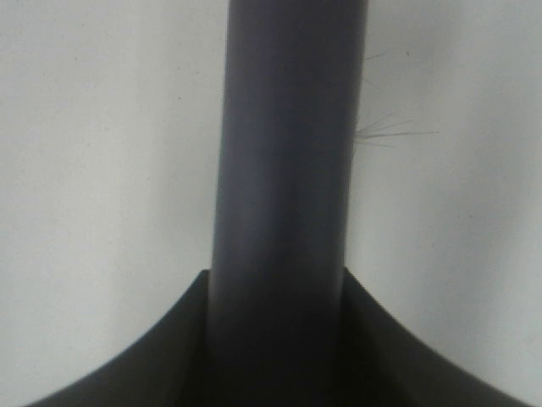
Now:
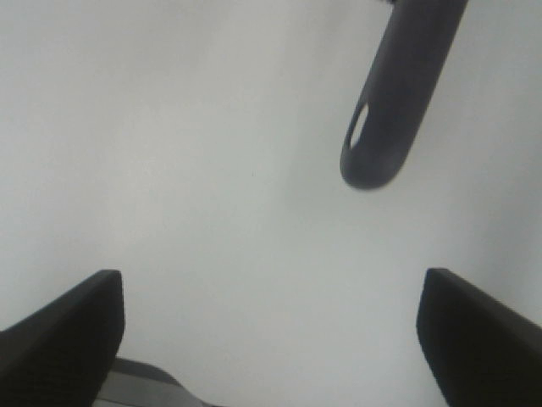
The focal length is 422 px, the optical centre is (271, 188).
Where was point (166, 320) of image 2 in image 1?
out of view
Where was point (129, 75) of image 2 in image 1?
out of view
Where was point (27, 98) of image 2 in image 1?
out of view
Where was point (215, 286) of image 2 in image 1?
out of view
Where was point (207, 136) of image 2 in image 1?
out of view
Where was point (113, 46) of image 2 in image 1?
out of view
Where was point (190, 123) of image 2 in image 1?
out of view
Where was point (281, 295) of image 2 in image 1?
out of view
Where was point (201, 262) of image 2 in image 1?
out of view
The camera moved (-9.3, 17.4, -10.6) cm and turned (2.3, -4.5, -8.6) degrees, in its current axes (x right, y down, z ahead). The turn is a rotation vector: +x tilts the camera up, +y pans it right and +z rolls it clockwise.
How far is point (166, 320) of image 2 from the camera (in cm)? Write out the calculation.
Same point in image 1: out of view, so can't triangulate
Estimated depth ≈ 33.9 cm
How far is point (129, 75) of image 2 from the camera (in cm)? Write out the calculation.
Same point in image 1: out of view, so can't triangulate
Estimated depth ≈ 31.3 cm
